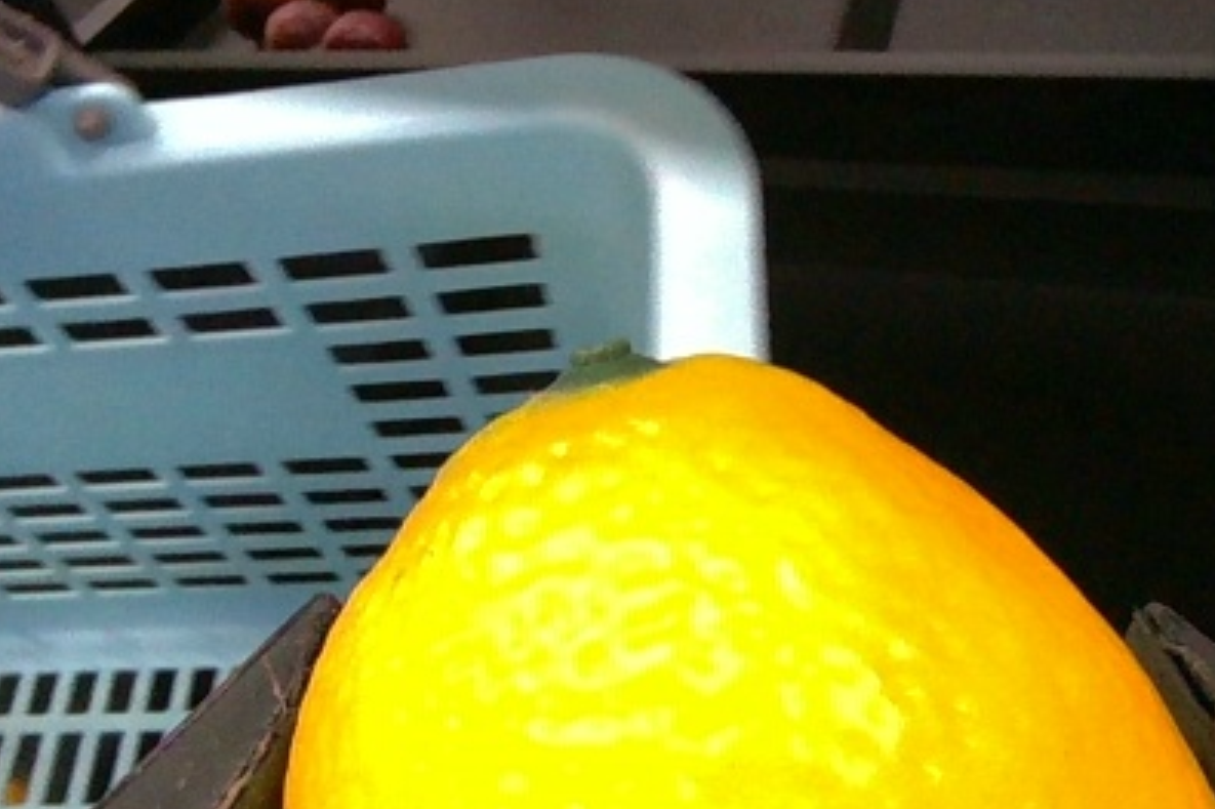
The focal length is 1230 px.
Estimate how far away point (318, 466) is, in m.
0.312
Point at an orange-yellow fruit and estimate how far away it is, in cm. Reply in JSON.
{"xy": [724, 764], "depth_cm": 6.5}
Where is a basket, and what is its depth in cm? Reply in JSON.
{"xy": [41, 404], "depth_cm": 29.3}
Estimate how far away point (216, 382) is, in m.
0.284
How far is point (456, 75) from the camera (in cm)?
22.9
